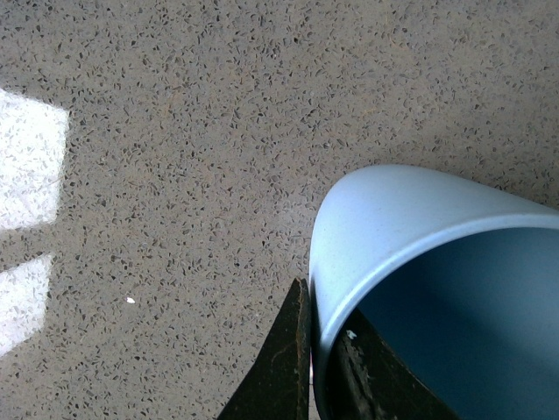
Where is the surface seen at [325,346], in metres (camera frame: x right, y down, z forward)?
(0.010, 0.029, 0.073)

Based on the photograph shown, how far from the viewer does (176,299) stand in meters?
0.175

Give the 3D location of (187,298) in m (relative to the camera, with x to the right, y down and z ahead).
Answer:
(-0.046, 0.045, 0.176)

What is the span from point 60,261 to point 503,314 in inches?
7.66

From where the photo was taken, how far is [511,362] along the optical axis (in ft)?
0.377

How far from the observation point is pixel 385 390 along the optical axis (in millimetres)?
60

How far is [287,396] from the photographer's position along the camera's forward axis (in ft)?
0.193

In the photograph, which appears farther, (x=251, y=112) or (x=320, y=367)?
(x=251, y=112)

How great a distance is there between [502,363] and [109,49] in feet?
0.681

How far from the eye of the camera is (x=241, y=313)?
178mm

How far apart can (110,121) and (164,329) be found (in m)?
0.106

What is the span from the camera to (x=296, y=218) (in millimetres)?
177

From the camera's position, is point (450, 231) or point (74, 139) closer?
point (450, 231)

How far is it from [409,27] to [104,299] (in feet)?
0.670

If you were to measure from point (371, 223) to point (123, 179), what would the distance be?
129 millimetres

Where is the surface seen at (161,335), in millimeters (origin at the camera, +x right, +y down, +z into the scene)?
(-60, 64, 176)

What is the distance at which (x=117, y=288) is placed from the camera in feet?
0.567

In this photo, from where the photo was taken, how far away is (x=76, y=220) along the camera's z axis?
169 mm

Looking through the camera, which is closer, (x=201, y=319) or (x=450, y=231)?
(x=450, y=231)

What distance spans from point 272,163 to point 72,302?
121 millimetres

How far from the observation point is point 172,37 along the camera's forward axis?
16.7cm
